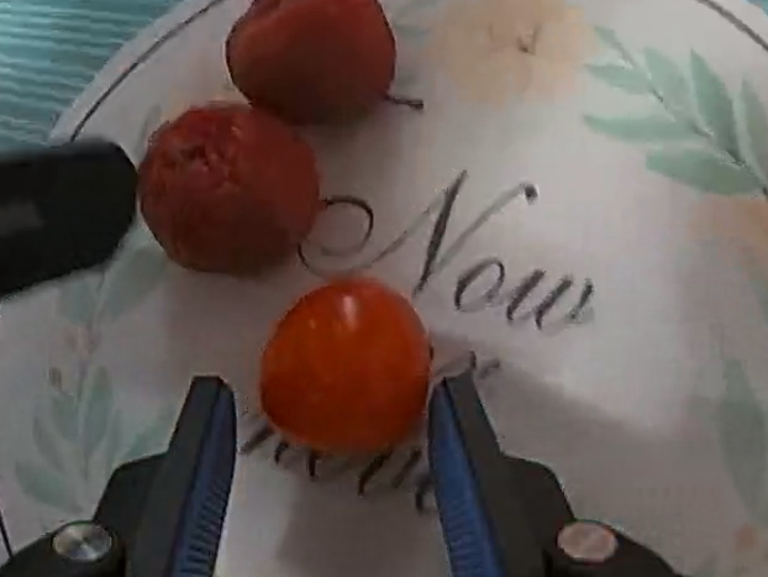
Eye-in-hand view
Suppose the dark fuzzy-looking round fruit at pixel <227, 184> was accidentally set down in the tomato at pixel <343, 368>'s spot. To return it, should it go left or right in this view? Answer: left
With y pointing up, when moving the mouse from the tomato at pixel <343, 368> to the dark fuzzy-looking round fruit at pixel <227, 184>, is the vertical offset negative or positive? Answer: positive
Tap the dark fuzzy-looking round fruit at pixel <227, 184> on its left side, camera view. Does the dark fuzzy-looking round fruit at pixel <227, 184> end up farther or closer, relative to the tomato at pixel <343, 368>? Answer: closer
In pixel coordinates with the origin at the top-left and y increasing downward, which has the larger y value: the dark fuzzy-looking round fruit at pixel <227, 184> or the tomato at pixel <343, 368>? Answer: the tomato
